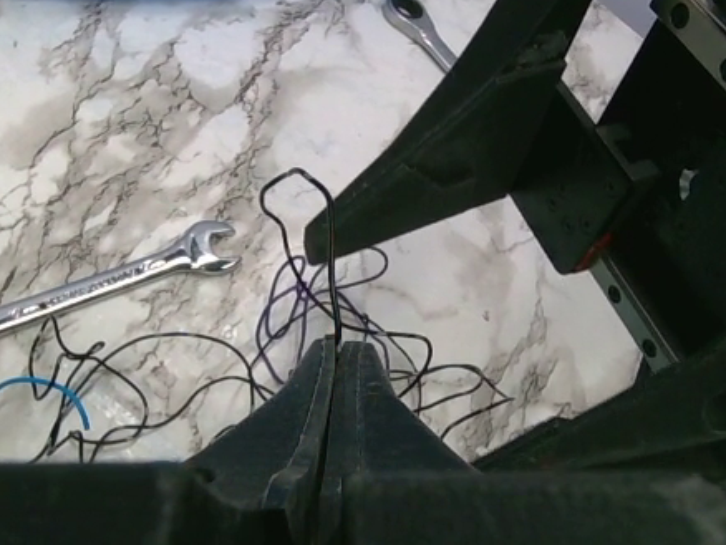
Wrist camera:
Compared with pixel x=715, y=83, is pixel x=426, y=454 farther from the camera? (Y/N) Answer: N
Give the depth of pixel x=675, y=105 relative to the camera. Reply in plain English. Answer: The estimated depth of pixel x=675, y=105 from the camera is 0.171 meters.
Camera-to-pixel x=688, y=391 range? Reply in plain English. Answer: The distance from the camera to pixel x=688, y=391 comes out to 0.135 meters.
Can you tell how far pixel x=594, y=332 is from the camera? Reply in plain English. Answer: Pixel x=594, y=332 sits 0.418 meters from the camera.
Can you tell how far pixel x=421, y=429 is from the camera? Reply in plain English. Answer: From where the picture was taken, pixel x=421, y=429 is about 0.092 meters away.
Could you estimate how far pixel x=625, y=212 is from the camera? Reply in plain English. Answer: The depth of pixel x=625, y=212 is 0.188 meters.
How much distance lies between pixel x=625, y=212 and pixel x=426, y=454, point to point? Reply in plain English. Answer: The direct distance between pixel x=625, y=212 and pixel x=426, y=454 works out to 0.133 meters.
